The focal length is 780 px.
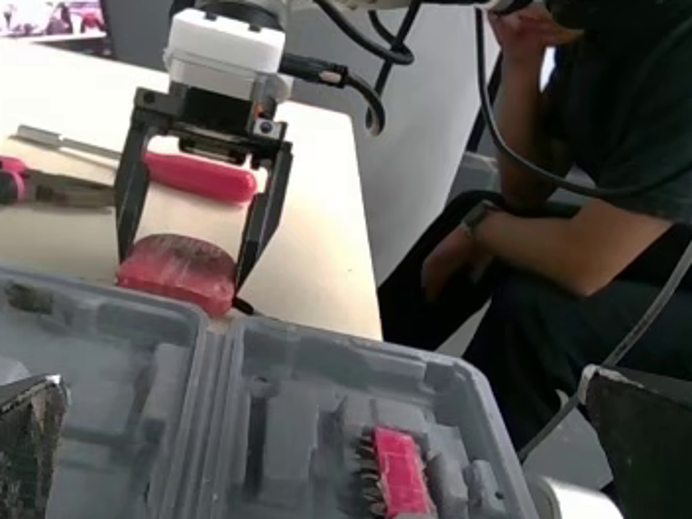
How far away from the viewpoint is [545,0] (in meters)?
0.415

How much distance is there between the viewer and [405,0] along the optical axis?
1.373ft

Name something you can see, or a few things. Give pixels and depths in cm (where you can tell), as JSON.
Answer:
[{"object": "seated person", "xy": [608, 179]}, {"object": "lit screen", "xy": [24, 4], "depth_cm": 92.3}]

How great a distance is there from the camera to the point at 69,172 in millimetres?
480

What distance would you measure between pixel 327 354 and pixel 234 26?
5.94 inches

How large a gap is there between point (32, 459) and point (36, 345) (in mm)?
227

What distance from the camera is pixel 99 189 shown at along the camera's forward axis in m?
0.447

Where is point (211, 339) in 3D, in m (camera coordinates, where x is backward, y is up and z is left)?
(-0.322, -0.034, 0.057)

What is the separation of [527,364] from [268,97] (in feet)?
2.028

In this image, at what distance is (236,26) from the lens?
1.145 feet

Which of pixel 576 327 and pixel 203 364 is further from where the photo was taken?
pixel 576 327

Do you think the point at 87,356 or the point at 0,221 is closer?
the point at 87,356

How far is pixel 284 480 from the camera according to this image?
10.27 inches

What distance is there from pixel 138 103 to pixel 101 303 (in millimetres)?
97

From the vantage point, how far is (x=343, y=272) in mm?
446

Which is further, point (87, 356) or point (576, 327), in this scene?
point (576, 327)

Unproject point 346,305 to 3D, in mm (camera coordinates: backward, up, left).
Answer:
(-410, -25, 0)

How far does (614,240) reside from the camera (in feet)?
2.872
